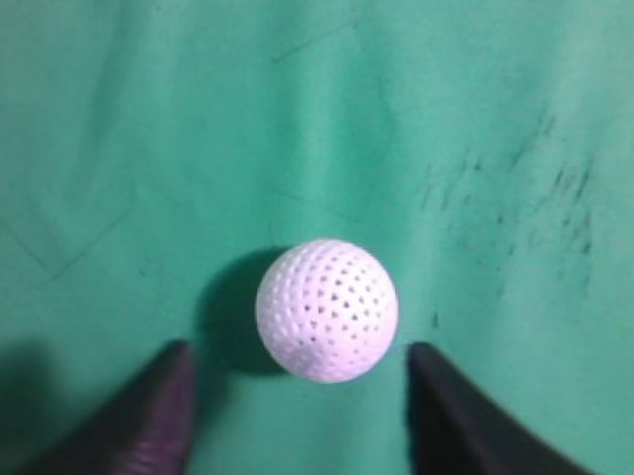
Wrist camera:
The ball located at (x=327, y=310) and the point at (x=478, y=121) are 0.081 meters apart.
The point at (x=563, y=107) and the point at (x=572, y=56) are 0.016 meters apart.
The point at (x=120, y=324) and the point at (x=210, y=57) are 0.093 meters apart.
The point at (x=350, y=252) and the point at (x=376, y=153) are 0.040 meters apart.
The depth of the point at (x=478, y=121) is 0.190 meters.
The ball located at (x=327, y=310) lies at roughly 0.156 meters from the camera.
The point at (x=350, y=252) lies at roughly 0.168 meters from the camera.
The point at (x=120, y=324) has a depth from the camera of 0.198 meters.
